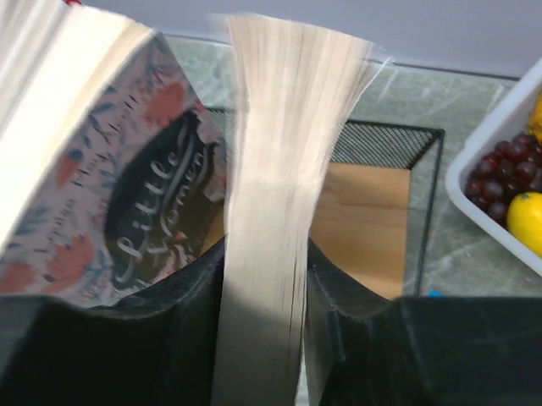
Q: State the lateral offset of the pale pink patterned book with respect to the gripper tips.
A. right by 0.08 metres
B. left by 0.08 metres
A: B
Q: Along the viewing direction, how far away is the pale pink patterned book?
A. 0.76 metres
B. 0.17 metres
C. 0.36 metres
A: B
